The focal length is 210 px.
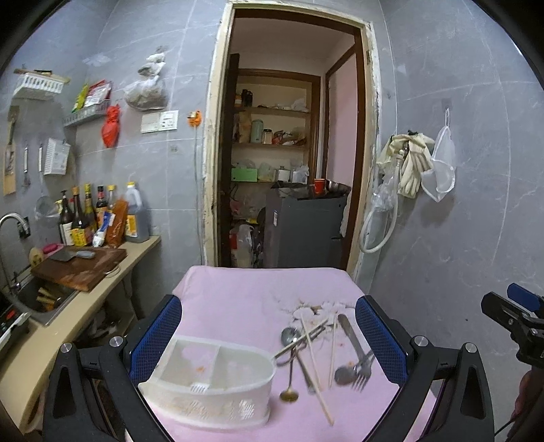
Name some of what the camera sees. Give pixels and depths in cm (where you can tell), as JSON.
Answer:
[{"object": "counter", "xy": [115, 278], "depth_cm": 50.3}, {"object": "fork", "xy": [362, 370], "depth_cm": 29.5}, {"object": "pink-clothed table", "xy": [245, 299], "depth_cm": 50.5}, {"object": "cutting board", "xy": [78, 267]}, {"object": "doorway", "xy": [289, 169], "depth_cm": 206.7}, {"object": "small gold spoon", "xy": [289, 394], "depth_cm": 25.9}]

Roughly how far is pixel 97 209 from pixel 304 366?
1.011 metres

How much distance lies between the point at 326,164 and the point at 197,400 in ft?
6.533

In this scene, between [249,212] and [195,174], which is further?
[249,212]

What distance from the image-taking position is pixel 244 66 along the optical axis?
5.203 ft

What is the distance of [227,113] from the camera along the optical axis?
4.729ft

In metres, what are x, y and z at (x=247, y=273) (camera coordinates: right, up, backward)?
(-0.063, -0.107, -0.611)

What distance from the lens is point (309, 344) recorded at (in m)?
0.367

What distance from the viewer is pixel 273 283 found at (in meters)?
0.582

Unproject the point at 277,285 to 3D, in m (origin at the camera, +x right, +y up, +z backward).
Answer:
(0.024, -0.134, -0.577)

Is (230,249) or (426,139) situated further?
(230,249)

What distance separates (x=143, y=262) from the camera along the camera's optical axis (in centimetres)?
89.1

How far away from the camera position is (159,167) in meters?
0.762

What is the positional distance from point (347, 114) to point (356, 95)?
194 millimetres

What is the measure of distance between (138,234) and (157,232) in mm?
109

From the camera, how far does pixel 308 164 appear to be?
6.535 ft

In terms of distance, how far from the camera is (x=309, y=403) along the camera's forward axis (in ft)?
0.791

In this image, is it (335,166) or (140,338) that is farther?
(335,166)
